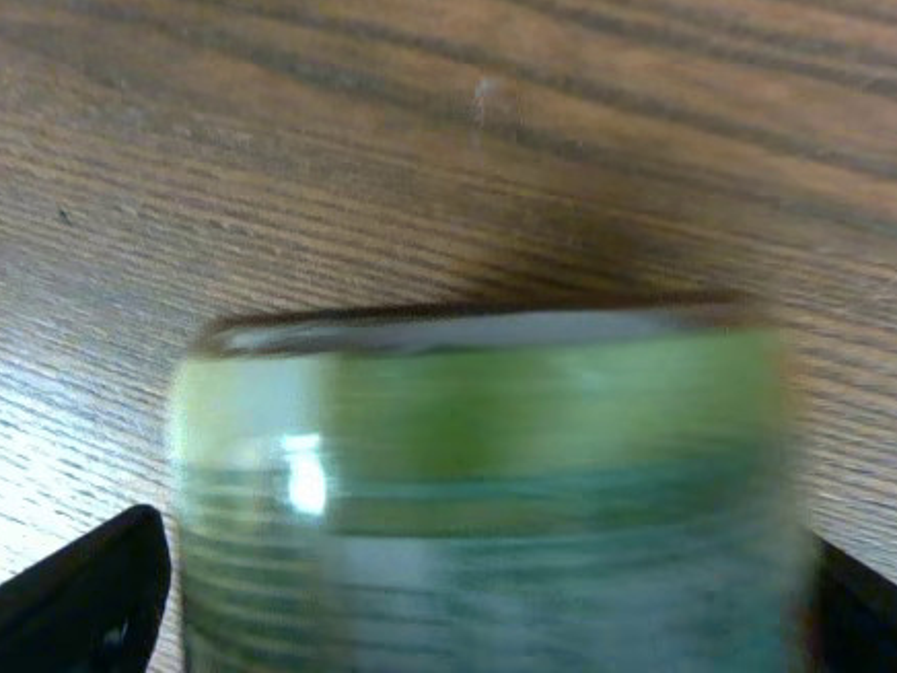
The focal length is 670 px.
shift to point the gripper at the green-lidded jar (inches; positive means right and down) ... [0, -1]
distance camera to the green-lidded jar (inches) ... 3
